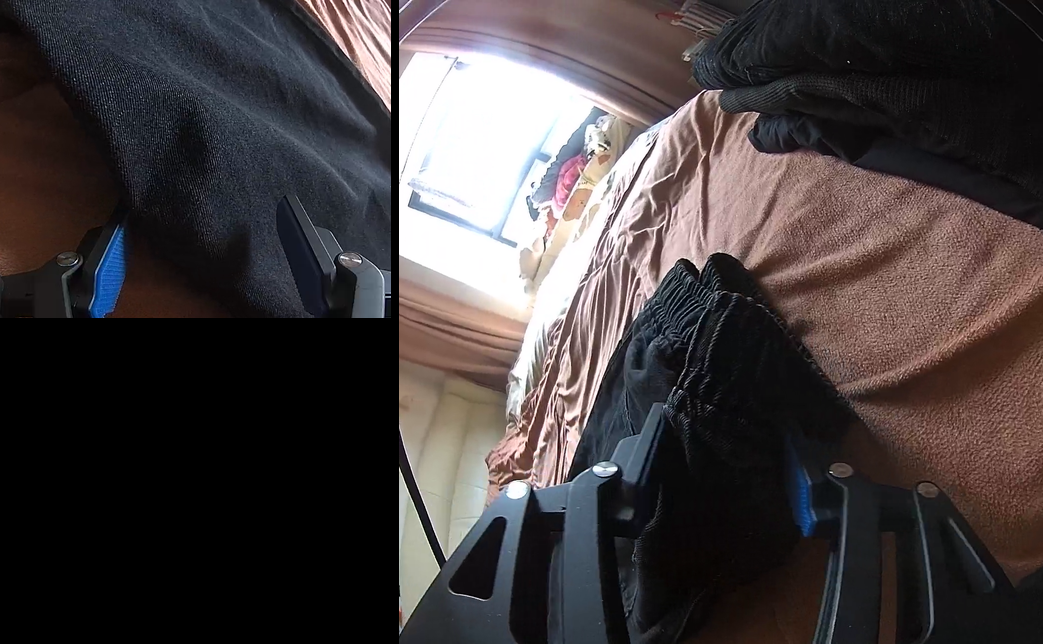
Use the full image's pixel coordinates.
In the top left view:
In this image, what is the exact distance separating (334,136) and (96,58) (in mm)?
168

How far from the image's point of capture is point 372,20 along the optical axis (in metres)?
0.41

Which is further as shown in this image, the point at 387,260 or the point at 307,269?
the point at 387,260

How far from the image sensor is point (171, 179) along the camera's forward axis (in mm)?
105

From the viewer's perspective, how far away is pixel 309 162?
15.2 centimetres

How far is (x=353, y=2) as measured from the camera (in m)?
0.40

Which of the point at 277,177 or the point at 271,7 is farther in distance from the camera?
the point at 271,7

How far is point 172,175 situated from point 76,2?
7.9 cm

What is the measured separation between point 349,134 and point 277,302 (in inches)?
5.76

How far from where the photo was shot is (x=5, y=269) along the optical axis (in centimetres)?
8.5

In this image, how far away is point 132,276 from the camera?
11.0cm

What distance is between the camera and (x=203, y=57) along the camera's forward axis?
14.8cm

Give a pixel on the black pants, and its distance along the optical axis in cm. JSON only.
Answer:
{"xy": [204, 96], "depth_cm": 11.9}

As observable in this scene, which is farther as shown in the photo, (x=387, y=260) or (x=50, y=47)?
(x=387, y=260)

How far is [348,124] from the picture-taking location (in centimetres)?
20.5

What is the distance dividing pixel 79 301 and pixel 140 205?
4.1 centimetres

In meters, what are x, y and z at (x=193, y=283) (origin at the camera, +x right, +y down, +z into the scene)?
(-0.001, 0.053, 0.119)

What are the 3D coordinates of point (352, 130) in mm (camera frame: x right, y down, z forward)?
(121, -19, 207)
